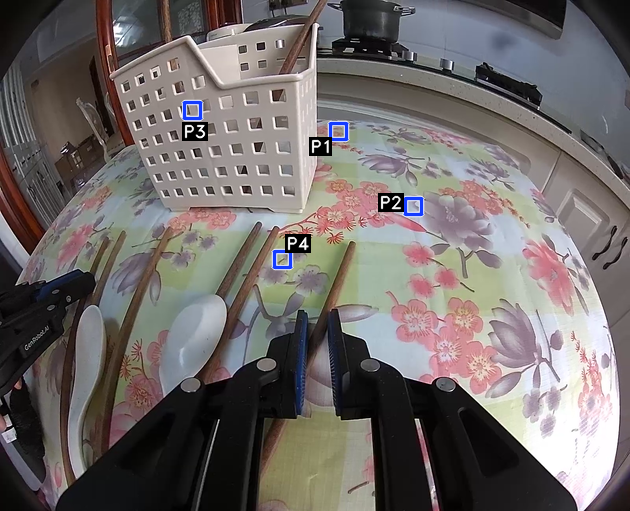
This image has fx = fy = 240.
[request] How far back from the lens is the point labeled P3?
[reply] 4.9 inches.
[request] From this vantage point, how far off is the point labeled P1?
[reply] 12.4 inches.
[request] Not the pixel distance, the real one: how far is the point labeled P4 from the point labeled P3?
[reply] 4.8 inches.
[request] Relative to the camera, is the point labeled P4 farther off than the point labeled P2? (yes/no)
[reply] No.
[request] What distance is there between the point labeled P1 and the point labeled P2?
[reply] 7.4 inches.
